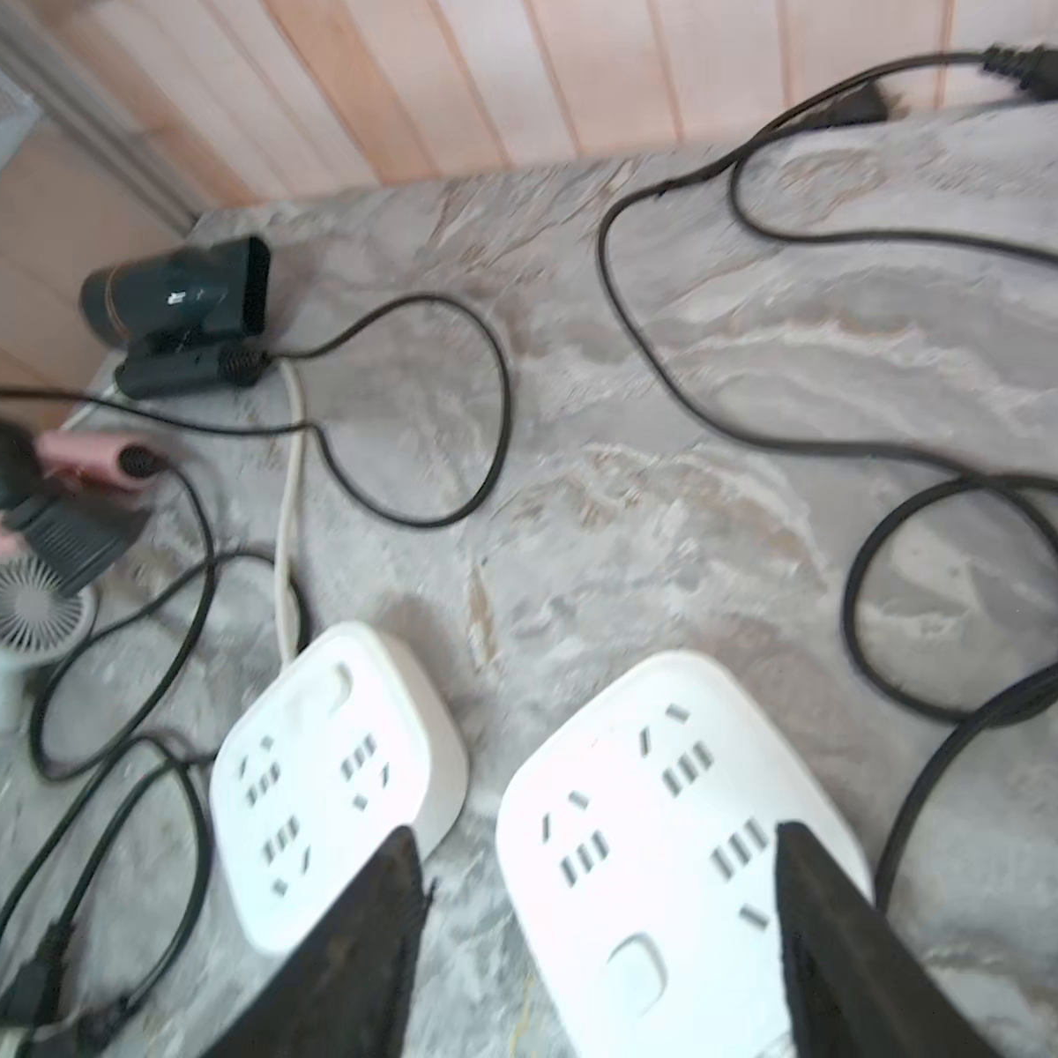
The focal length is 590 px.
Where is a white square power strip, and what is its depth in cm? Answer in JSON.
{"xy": [645, 806], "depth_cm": 18.7}
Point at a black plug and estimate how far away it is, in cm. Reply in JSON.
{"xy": [1051, 71], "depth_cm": 27.6}
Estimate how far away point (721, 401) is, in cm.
27.4
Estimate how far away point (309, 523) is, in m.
0.350
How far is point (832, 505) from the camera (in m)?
0.234
